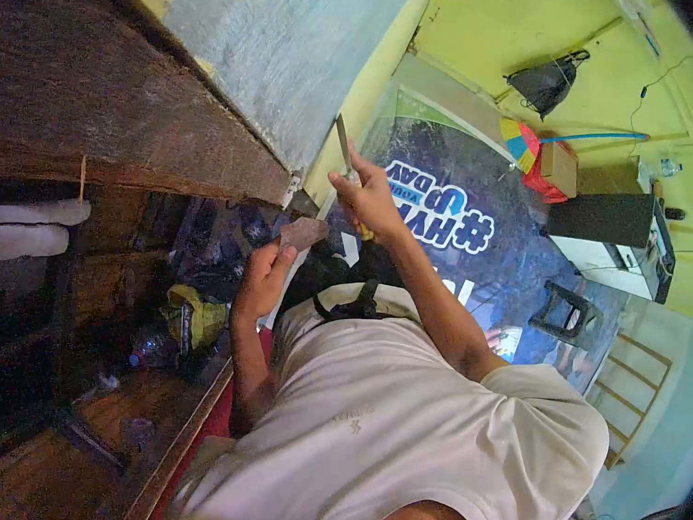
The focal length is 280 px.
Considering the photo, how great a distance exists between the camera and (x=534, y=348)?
5.979 feet

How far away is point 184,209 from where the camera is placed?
1.340 m

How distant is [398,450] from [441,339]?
10.17 inches

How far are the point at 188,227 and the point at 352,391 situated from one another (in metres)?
1.405

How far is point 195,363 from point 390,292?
115.4 cm

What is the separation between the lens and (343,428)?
8.31 inches

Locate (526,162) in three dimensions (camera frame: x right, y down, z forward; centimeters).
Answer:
(123.8, -65.5, 155.8)

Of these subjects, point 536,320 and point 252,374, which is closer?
point 252,374

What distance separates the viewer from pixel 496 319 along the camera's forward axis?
69.20 inches

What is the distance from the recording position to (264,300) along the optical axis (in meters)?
0.362

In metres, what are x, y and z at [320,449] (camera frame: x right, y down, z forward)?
(-0.018, 0.154, 0.194)

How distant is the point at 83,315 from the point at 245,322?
148.4cm

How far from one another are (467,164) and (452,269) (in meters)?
0.649

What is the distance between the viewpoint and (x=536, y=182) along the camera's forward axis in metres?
1.562

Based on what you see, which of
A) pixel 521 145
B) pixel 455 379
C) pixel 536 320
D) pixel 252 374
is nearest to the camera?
pixel 455 379

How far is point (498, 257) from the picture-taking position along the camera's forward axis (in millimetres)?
1660

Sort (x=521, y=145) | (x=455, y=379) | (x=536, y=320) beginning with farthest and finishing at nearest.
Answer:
(x=536, y=320) → (x=521, y=145) → (x=455, y=379)

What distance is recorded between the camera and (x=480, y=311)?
69.93 inches

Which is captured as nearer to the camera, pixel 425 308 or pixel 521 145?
pixel 425 308

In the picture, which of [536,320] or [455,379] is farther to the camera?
[536,320]

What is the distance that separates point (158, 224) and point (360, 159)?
131.5 centimetres

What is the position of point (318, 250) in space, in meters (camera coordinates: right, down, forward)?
(-0.146, -0.050, 1.475)

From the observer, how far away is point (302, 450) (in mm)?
195
